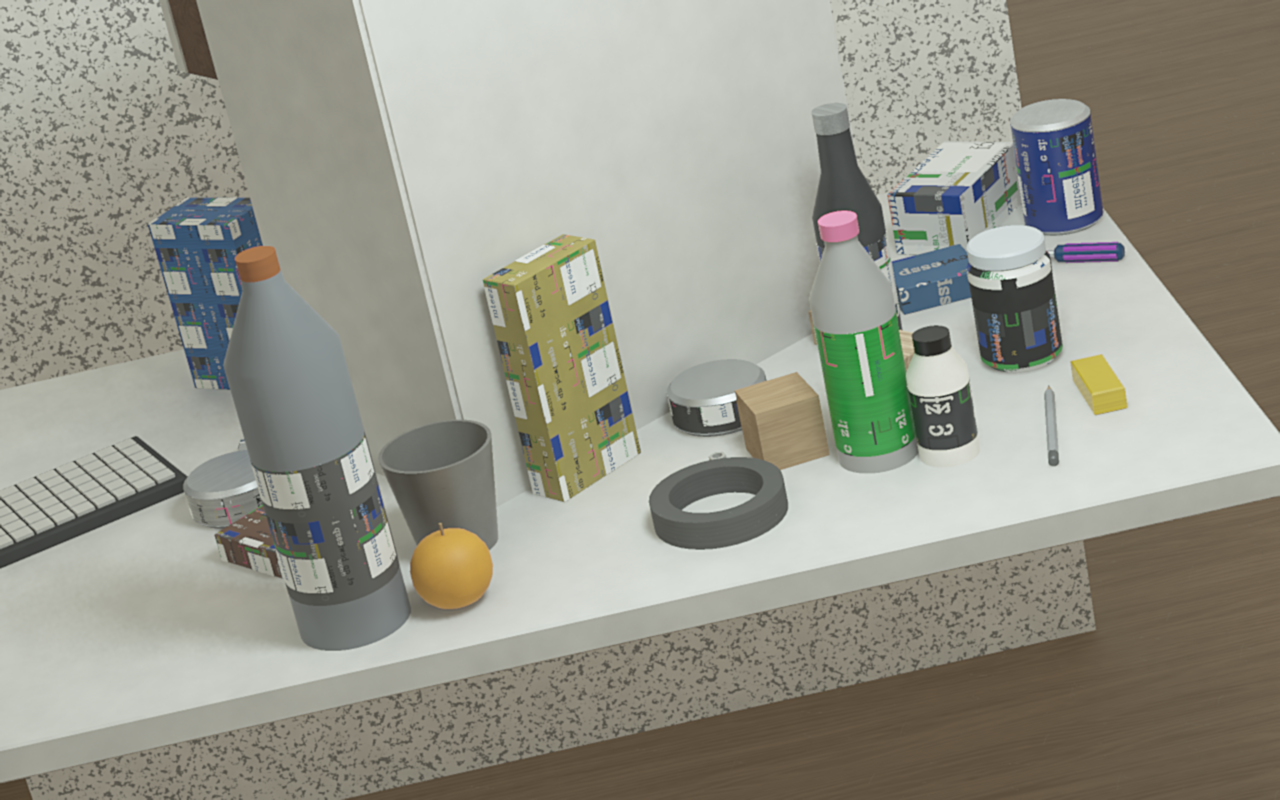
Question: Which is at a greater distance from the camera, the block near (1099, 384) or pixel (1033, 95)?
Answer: pixel (1033, 95)

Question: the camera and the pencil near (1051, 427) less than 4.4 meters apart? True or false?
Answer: true

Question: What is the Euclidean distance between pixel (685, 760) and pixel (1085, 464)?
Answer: ~1.12 meters

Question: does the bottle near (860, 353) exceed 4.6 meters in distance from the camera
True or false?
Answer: false

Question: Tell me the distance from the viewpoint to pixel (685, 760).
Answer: ~3.10 meters

